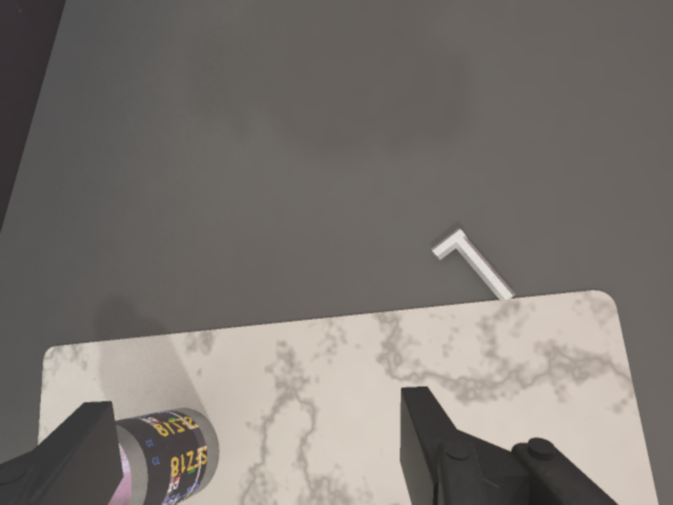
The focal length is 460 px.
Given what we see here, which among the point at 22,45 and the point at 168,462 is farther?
the point at 22,45

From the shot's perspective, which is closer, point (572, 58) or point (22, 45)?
point (572, 58)

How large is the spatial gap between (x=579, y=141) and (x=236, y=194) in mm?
229

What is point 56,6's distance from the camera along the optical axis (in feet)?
2.061

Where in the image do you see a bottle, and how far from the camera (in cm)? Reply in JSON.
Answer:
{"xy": [165, 457], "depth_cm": 25.2}

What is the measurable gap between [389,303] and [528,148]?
0.129 m

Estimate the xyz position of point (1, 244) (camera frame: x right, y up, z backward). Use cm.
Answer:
(-28.5, 0.7, -39.5)

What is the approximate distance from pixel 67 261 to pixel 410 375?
0.929ft

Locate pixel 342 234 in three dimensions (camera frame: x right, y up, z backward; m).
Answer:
(0.004, 0.012, -0.310)

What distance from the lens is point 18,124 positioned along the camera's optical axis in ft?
1.955

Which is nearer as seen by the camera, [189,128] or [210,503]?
[210,503]

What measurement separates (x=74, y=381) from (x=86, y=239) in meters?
0.109

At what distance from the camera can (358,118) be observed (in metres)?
0.324

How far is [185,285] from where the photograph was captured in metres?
0.336

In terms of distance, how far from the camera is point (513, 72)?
29.9cm

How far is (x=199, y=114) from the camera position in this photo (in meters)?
0.363

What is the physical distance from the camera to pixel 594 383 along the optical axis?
0.821ft

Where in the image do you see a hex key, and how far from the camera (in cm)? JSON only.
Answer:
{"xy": [475, 262], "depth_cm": 27.3}

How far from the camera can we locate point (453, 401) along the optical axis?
0.880 feet
